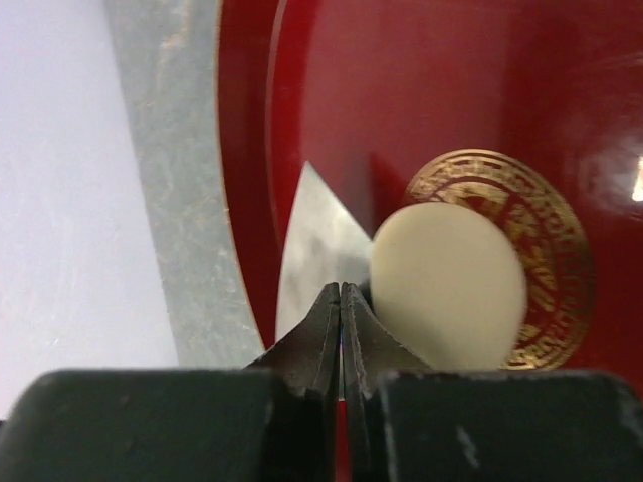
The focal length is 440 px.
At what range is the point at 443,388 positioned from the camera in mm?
33

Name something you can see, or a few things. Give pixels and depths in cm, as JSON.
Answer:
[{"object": "gold emblem", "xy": [549, 251], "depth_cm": 11.0}]

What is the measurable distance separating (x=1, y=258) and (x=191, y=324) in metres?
0.284

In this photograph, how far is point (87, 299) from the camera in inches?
26.54

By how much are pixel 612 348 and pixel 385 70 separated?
0.108 m

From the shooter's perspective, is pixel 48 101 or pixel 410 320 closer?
pixel 410 320

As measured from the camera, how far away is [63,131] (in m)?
0.597

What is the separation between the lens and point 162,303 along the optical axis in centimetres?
72.8

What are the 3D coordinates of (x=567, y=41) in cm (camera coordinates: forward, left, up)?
(9.5, -5.6, 4.5)

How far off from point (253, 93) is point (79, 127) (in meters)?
0.494

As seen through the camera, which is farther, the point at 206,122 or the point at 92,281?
the point at 92,281

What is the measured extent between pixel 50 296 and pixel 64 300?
0.063 ft

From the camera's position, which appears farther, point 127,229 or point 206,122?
point 127,229

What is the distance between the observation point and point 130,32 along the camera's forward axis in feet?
1.500

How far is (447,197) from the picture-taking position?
13.5cm

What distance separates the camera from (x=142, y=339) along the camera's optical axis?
735 millimetres

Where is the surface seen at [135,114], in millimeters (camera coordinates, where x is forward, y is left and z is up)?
(533, 223, 151)

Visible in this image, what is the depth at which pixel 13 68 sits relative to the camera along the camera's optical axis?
55.3 centimetres
